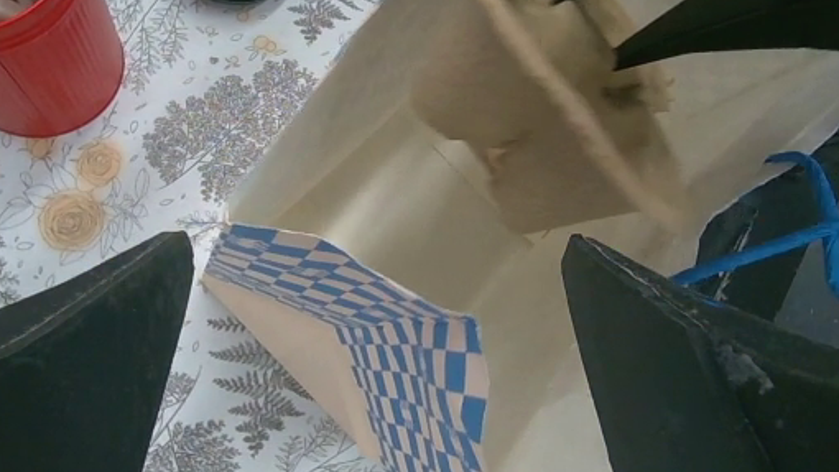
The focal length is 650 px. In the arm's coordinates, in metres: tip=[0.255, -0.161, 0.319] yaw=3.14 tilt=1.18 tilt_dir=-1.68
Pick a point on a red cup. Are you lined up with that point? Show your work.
Red cup: at (37, 74)
Going straight down, the gripper lands at: (272, 326)
Error right in the image: about -0.137 m
Error up in the image: about 0.120 m
Image right, in the arm's axes = (cos(yaw), sin(yaw)) = (cos(3.14), sin(3.14)) = (-1.000, 0.002)
Image up, in the arm's axes = (-sin(yaw), cos(yaw)) = (-0.002, -1.000)
Move = error right * image right + error up * image up = -0.137 * (-1.000, 0.002) + 0.120 * (-0.002, -1.000) = (0.137, -0.120) m
Target = tip + move = (0.255, -0.161) + (0.137, -0.120) = (0.392, -0.281) m
Length of the move = sqrt(0.137^2 + (-0.120)^2) = 0.182 m
Lined up (within 0.02 m)? 0.182 >= 0.02, so no
